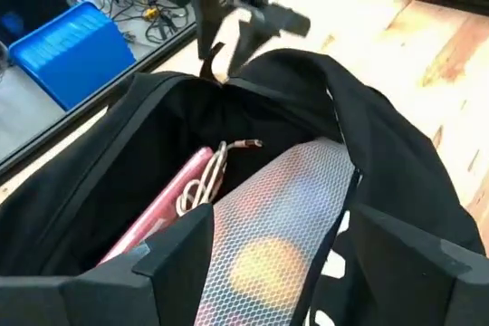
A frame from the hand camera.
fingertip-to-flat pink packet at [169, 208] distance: 16.4 cm
